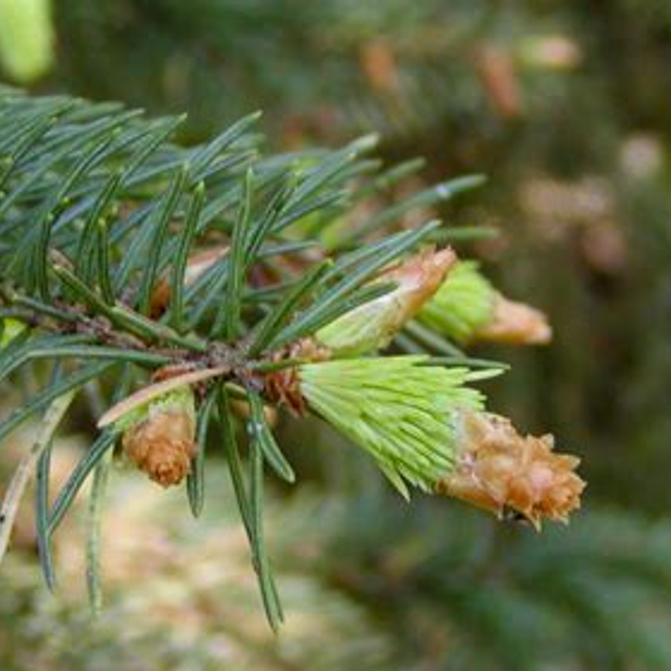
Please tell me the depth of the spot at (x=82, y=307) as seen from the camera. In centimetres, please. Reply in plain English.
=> Approximately 19.6 centimetres.
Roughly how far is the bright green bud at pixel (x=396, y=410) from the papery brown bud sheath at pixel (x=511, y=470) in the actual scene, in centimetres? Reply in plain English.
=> It comes to 1.2 centimetres.
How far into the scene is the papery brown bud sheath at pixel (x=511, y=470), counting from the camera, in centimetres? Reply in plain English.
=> Roughly 17.8 centimetres from the viewpoint.
